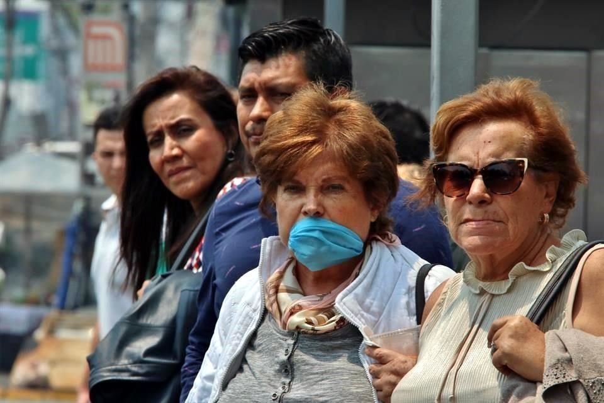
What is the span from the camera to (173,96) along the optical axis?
917 centimetres

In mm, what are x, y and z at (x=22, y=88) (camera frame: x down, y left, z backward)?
(-3399, 8416, -72875)

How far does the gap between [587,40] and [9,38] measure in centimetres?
3960

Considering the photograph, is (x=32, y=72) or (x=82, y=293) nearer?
(x=82, y=293)

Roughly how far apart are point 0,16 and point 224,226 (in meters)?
65.7

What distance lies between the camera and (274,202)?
21.6 ft

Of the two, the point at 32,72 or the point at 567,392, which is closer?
the point at 567,392

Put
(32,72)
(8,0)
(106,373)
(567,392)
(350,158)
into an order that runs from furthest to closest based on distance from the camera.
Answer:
1. (32,72)
2. (8,0)
3. (106,373)
4. (350,158)
5. (567,392)

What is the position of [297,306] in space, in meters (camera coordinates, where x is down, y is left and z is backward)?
(0.27, 0.01, -6.13)

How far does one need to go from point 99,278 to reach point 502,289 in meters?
6.60

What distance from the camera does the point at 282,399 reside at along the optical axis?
19.3 feet

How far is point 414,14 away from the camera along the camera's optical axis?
43.0 feet

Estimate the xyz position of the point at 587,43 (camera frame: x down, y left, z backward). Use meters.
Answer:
(-0.84, -1.52, -12.88)

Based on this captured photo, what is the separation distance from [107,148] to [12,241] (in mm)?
33963

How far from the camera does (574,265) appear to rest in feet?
16.9

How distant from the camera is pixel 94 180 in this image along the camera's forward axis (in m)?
30.6

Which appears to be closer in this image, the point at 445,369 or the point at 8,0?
the point at 445,369

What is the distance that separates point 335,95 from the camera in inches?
262

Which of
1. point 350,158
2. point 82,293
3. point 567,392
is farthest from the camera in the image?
point 82,293

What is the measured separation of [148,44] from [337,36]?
3754cm

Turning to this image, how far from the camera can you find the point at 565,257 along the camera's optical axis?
5285mm

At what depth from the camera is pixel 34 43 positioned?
6825 cm

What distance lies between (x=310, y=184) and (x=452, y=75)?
1.05 m
